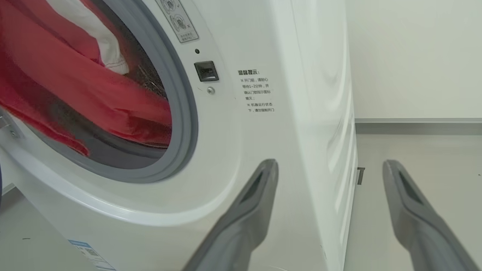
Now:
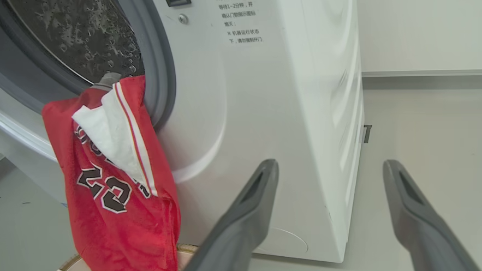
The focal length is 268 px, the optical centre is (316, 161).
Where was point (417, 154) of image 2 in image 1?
hidden
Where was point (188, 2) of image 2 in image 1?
[216, 79]
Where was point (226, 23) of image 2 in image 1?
[246, 98]
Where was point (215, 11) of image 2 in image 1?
[239, 89]
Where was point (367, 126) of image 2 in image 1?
[360, 168]
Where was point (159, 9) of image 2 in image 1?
[192, 83]
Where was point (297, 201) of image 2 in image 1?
[296, 240]
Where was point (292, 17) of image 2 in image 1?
[298, 93]
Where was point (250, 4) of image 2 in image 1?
[267, 85]
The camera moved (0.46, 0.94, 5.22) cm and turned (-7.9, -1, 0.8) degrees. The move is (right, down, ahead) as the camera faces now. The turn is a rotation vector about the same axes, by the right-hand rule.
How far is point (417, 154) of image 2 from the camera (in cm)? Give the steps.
Same point in image 1: hidden, so can't triangulate
Depth ≈ 73.2 cm
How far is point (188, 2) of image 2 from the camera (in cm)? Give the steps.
Same point in image 1: (216, 79)
Lens distortion: small
Without the rotation = (216, 79) rotated by (7.9, 1, -0.8) degrees = (215, 39)
Disparity in y = 39 − 2 = 37 px
Pixels from centre = 39 − 161 = -122 px
Depth = (focal length × move down − pixels from centre × move ahead) / disparity = (268 × 0.94 − (-122) × 5.22) / 37 = (251.92 − (-636.84)) / 37 = 888.76 / 37 = 24.0 cm
